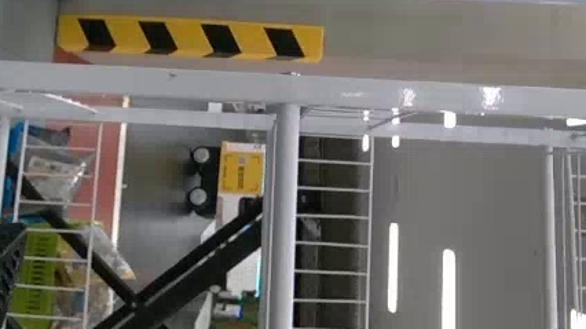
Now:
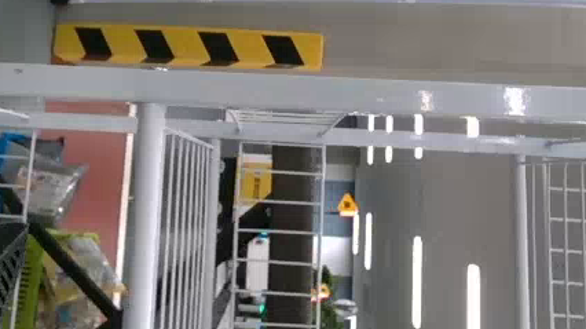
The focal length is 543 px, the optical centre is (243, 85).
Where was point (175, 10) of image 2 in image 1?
[177, 2]
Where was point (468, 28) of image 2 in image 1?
[459, 23]
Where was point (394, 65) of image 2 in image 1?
[387, 58]
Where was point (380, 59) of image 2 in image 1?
[373, 53]
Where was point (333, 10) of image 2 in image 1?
[329, 4]
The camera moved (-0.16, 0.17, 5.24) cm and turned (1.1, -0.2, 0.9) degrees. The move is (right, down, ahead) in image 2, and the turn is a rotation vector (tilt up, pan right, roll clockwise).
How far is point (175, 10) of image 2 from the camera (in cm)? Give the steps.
Match in image 1: (177, 2)
Lens distortion: small
Without the rotation = (177, 2) rotated by (-1.1, 0.2, -0.9) degrees = (178, 14)
Shift in y = 14 - 10 = 4 px, too small to triangulate
Depth ~ 160.2 cm
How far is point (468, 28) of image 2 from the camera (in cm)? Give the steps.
Match in image 1: (459, 23)
Lens distortion: small
Without the rotation = (459, 23) rotated by (-1.1, 0.2, -0.9) degrees = (460, 30)
Shift in x = 460 - 468 = -8 px, too small to triangulate
Depth ~ 151.0 cm
